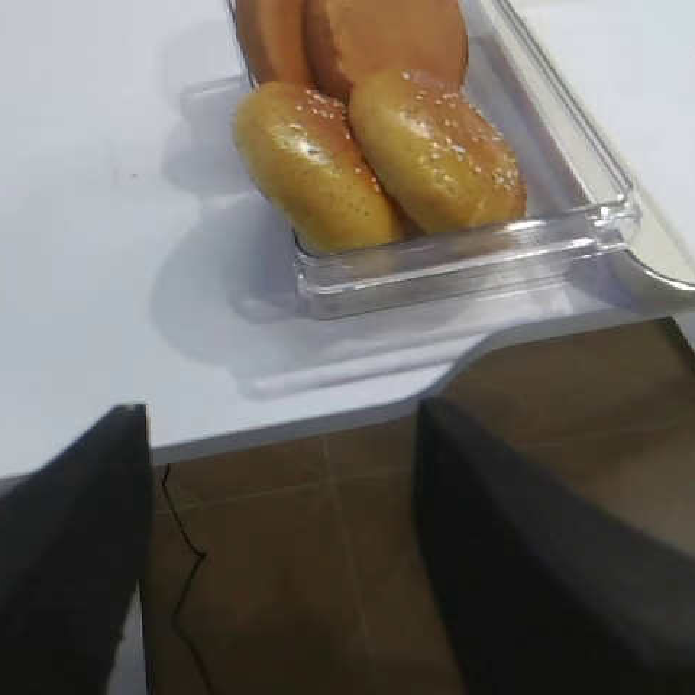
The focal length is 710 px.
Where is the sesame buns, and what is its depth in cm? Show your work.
Pixel: (381, 145)
Edges: (383, 71), (485, 225)
Apparent size = sqrt((485 - 383)^2 + (225 - 71)^2) = 185 px
Real size: about 7.5 cm
Depth = focal length * real size / apparent size = 710 * 7.5 / 185 = 28.8 cm
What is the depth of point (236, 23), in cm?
32.4
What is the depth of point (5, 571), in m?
0.07
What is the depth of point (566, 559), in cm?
7.1
